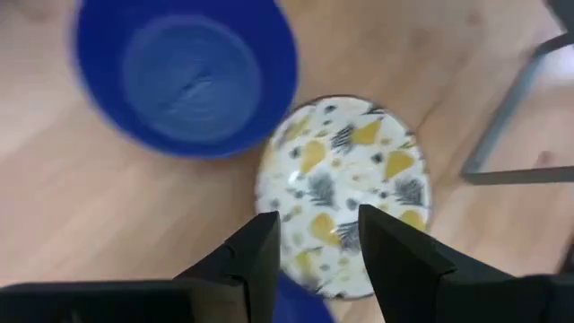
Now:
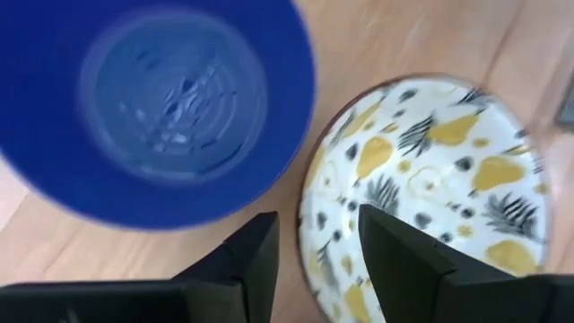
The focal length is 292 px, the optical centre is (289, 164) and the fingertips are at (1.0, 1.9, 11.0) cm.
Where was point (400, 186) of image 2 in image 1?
[335, 178]
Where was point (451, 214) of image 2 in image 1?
[373, 197]
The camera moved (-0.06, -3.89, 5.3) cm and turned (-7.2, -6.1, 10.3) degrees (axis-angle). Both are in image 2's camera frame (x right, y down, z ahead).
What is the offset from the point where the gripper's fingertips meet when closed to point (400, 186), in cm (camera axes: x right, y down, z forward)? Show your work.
In image 1: (335, 178)
Lens distortion: small
With the camera's turn undone = (335, 178) rotated by (7.2, 6.1, -10.3) degrees = (366, 130)
Shift in y = 130 - 186 = -56 px
Pixels from centre = 130 - 164 = -34 px
Depth = (focal length * move down - pixels from centre * move ahead) / shift = (292 * (-3.89) - (-34) * 5.3) / (-56) = (-1135.88 - (-180.2)) / (-56) = -955.68 / (-56) = 17.1 cm
Right of the camera = (x - centre x) * depth / focal length = (400 - 289) * 17.1 / 292 = 6.5 cm
Down from the camera = (y - centre y) * depth / focal length = (186 - 164) * 17.1 / 292 = 1.3 cm
Offset = (right, down, depth) - fingertips = (6.5, 1.3, 17.1) - (1.0, 1.9, 11.0) = (5.5, -0.6, 6.1) cm
If I closed now, would that point be between the fingertips? no
